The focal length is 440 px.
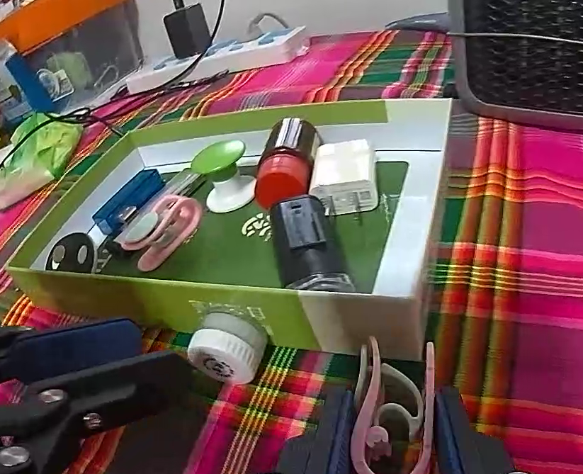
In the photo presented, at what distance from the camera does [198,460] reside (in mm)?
142

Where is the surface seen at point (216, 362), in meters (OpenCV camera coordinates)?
(-0.028, 0.044, 0.153)

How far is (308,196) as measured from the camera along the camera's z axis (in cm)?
20.9

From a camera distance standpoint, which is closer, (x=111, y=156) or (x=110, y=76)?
(x=111, y=156)

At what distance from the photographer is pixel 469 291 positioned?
0.532ft

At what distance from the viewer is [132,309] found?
0.629ft

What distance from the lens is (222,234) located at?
0.24 m

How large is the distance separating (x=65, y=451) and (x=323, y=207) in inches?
6.07

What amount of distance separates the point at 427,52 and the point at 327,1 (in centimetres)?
28.8

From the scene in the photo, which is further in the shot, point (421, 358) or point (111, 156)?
point (111, 156)

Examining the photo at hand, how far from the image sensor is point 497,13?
21.1 centimetres

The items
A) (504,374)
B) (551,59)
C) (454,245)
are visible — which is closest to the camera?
(504,374)

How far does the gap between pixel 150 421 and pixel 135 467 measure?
21 mm

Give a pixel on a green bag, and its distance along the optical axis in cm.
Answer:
[40, 148], 40.7 cm

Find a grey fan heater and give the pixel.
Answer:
[540,35]

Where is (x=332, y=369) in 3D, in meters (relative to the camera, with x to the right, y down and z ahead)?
(0.014, 0.049, 0.155)

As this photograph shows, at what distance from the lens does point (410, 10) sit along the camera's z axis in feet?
1.90

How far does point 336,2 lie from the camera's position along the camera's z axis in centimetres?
61.0

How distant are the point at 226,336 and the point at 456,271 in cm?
9.7
